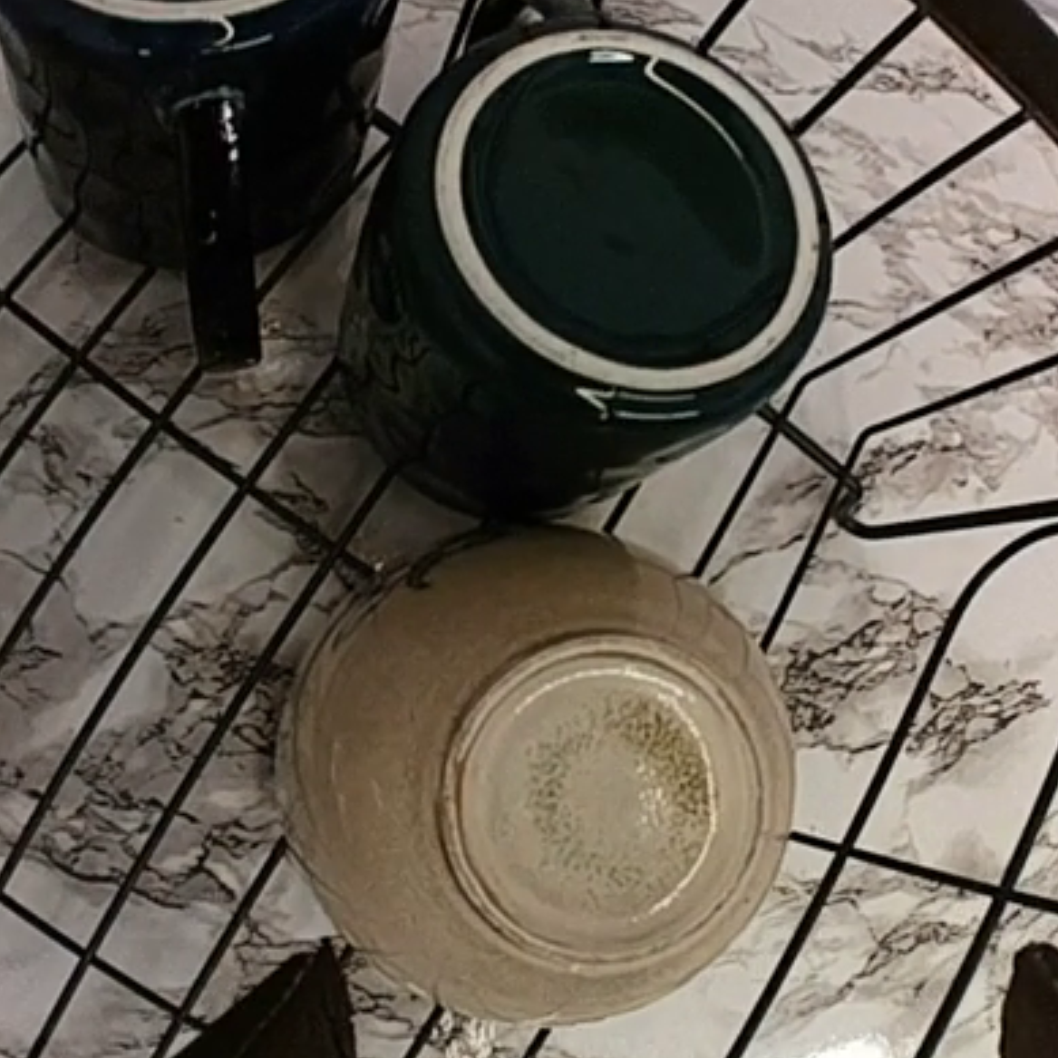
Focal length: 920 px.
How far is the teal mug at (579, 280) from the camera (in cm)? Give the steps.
Actual size ≈ 7.6 cm
Edge pixels: (382, 182), (783, 382)
Apparent size = √((783 - 382)² + (382 - 182)²) = 448 px
Distance = focal length × actual size / apparent size = 920 × 7.6 / 448 = 15.6 cm
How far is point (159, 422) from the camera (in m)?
0.191
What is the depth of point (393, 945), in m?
0.151
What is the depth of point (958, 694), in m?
0.297
